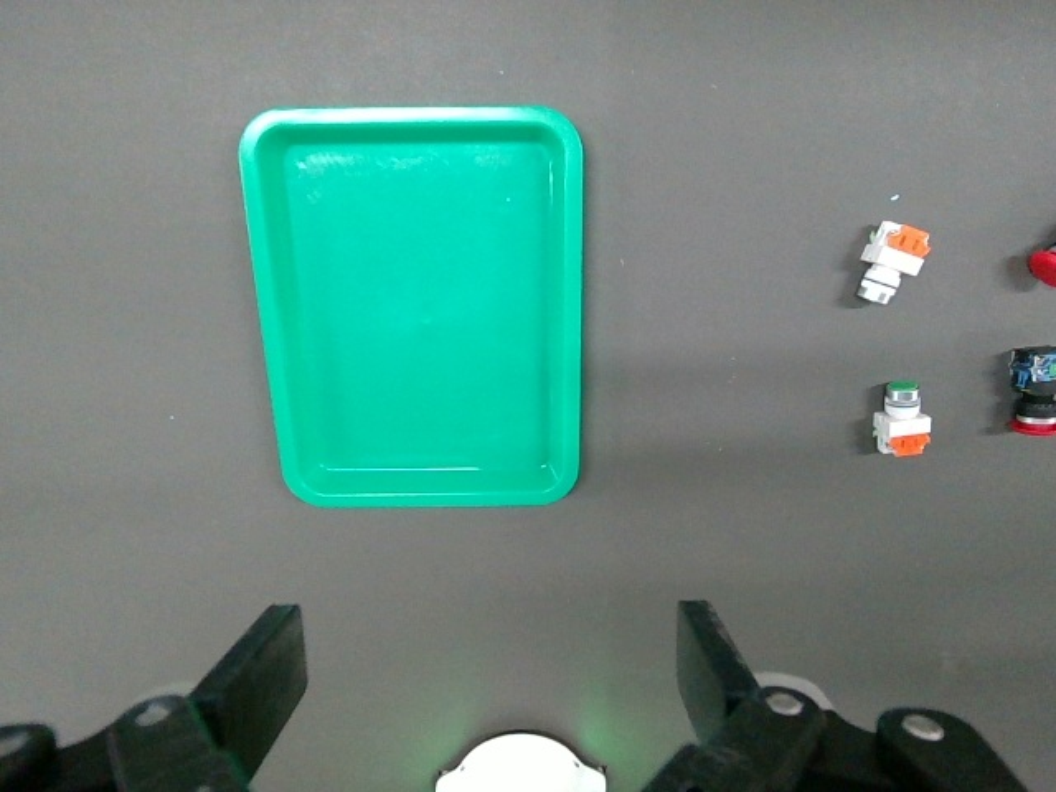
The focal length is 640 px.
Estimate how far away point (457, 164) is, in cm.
51.7
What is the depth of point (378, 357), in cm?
56.6
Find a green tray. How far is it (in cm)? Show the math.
Position in the image: (416, 231)
Opposite edges: (410, 109), (414, 504)
Size in pixels = √((414 - 410)² + (504 - 109)²) = 395 px
Actual size ≈ 33.1 cm
Depth = focal length × actual size / size in pixels = 640 × 33.1 / 395 = 53.6 cm
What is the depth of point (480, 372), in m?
0.569
